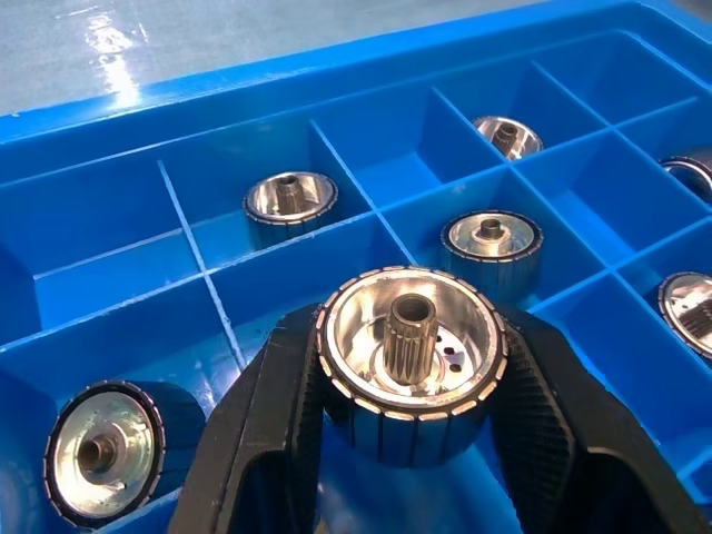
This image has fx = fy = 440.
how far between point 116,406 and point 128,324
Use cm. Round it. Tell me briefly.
The vector from point 116,406 to point 128,324 has a length of 2 cm.

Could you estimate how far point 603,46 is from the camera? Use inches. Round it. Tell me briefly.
The distance from the camera to point 603,46 is 8 in.

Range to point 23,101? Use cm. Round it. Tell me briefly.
Relative to the camera, point 23,101 sits at a depth of 23 cm.

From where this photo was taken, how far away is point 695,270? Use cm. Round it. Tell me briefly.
Seen from the camera, point 695,270 lies at a depth of 16 cm.

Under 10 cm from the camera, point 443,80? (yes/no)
No.

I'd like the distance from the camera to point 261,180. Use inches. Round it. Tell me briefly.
Point 261,180 has a depth from the camera of 6 in.

